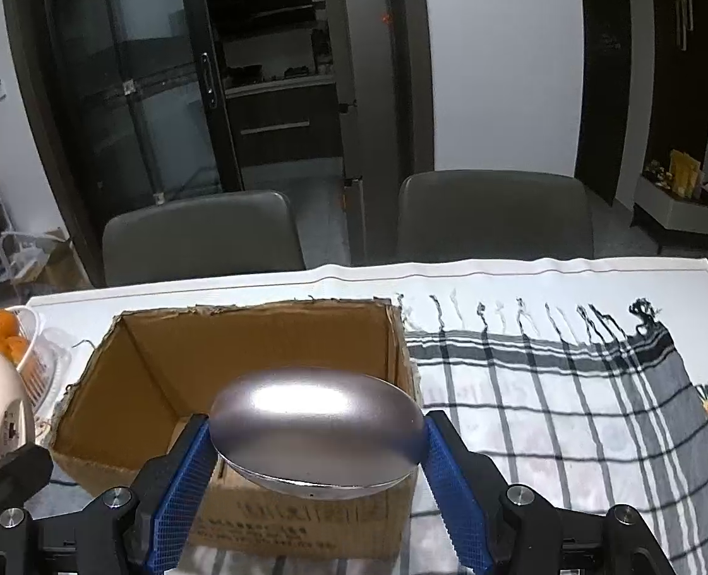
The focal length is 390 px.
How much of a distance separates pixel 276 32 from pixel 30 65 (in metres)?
2.383

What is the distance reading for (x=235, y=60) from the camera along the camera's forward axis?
2956 millimetres

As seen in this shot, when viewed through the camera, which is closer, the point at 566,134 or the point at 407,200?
the point at 407,200

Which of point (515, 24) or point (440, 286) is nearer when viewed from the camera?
point (440, 286)

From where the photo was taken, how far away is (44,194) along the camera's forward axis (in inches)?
49.78

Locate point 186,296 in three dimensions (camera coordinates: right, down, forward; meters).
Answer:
(-0.259, 0.011, 0.566)

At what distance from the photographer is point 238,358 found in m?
0.310

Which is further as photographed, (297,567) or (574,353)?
(574,353)

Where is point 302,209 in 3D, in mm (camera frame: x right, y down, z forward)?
(-340, -524, 2557)

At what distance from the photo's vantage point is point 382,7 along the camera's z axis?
1.176 m

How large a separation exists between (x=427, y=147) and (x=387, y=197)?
0.394 metres

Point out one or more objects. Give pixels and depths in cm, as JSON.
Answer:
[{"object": "cardboard box", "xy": [227, 347], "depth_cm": 30.2}]

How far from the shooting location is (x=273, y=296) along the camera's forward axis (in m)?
0.547

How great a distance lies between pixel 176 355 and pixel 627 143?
300.5 centimetres

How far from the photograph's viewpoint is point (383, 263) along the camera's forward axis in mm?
1841

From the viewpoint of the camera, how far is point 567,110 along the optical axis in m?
1.176

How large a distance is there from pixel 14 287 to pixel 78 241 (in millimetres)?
395

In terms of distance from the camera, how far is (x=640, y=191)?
2051 mm
